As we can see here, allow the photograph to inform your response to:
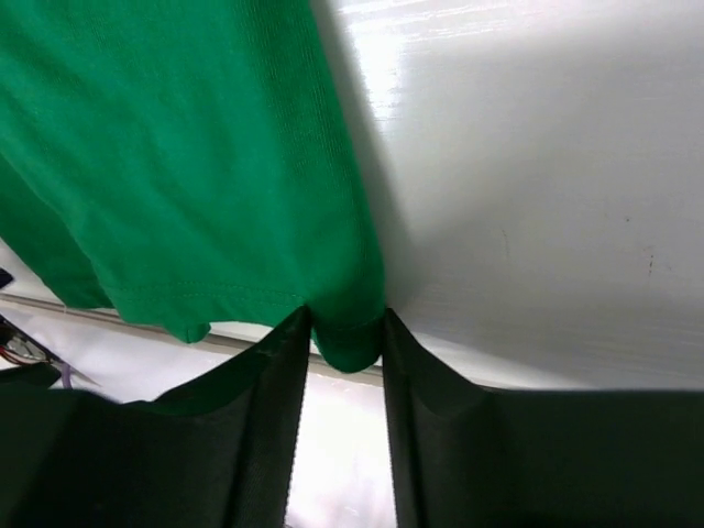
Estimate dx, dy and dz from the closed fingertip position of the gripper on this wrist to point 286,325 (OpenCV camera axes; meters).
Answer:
(-0.016, 0.000, -0.024)

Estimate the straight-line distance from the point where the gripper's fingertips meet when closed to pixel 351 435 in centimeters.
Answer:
11.3

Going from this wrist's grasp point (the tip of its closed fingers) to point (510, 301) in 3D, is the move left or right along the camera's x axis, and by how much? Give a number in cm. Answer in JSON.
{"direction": "right", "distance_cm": 4.8}

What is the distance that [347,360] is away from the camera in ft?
0.487

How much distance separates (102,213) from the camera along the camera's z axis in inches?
5.93

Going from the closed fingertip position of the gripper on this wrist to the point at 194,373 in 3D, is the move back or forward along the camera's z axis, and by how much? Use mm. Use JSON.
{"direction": "forward", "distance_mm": 111}

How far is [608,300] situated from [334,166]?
0.250 ft

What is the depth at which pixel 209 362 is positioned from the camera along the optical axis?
0.236 metres

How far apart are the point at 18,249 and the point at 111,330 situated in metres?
0.079

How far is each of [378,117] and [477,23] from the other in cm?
2.8

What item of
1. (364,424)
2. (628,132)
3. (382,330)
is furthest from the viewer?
(364,424)

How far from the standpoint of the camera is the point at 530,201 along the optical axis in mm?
96

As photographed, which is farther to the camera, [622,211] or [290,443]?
[290,443]

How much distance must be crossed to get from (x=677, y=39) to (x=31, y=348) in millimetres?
474

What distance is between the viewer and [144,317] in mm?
181

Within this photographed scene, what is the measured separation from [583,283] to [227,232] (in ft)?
0.340

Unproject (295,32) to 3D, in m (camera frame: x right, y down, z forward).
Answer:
(-0.013, -0.045, 0.085)

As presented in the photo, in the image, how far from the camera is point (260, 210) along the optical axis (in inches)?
4.85

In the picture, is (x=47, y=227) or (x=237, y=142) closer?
(x=237, y=142)

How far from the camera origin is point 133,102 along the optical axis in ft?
0.375

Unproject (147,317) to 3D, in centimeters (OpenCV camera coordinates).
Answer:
(-9.0, 2.4, 18.1)

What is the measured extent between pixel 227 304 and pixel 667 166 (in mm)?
141

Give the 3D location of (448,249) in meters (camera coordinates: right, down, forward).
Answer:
(0.023, -0.003, 0.116)

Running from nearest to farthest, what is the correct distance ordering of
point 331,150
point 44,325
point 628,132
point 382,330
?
point 628,132 < point 331,150 < point 382,330 < point 44,325

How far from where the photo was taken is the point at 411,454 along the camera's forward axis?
0.070 metres

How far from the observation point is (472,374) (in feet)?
0.512

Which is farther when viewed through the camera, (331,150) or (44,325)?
(44,325)
